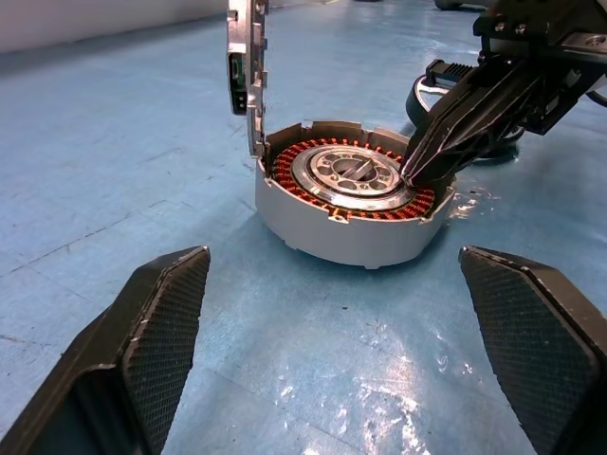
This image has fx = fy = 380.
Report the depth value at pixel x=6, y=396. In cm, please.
11.8 centimetres

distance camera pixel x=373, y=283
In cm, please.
15.7 centimetres

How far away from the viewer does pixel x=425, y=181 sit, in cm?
16.9 centimetres

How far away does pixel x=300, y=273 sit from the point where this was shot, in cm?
16.2 centimetres

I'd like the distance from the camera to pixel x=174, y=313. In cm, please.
7.9 centimetres

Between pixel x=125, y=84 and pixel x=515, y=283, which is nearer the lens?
pixel x=515, y=283

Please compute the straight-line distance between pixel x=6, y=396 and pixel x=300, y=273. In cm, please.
10.9 centimetres

